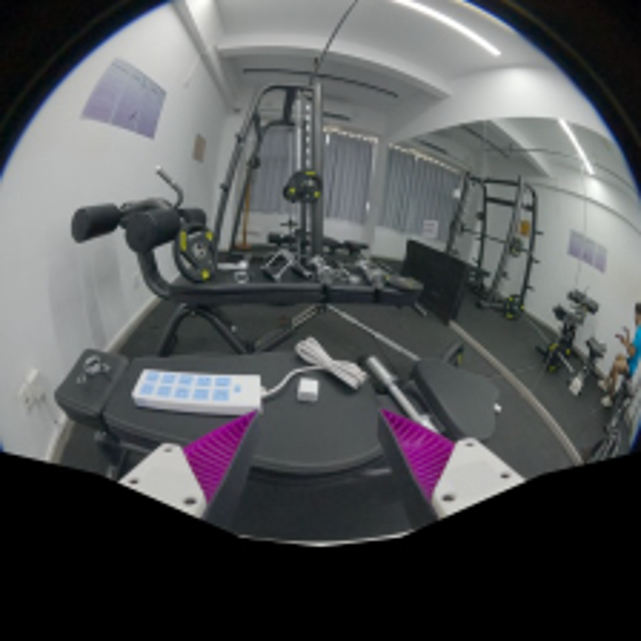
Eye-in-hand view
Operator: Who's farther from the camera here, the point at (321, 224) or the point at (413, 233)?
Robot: My answer is the point at (413, 233).
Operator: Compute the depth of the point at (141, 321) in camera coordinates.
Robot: I'd say 1.63 meters.
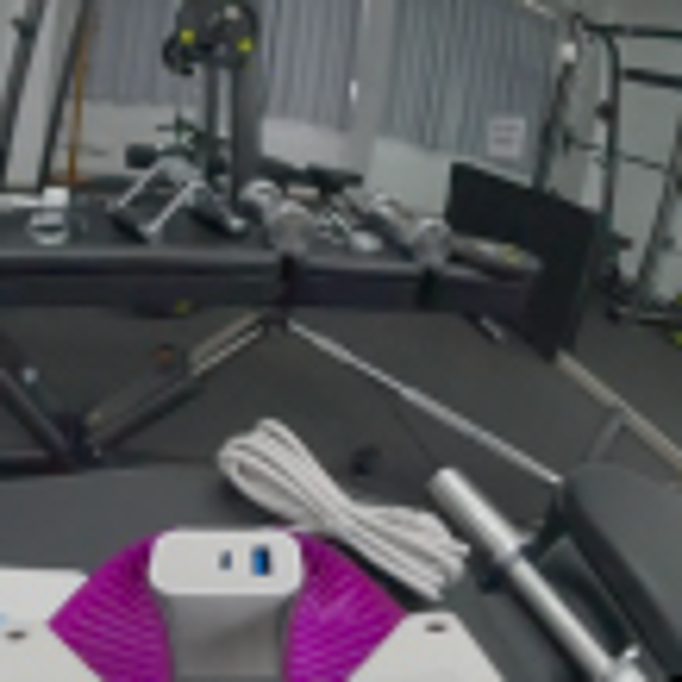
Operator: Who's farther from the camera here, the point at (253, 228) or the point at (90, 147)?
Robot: My answer is the point at (90, 147).
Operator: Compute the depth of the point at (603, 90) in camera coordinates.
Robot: I'd say 4.38 meters.
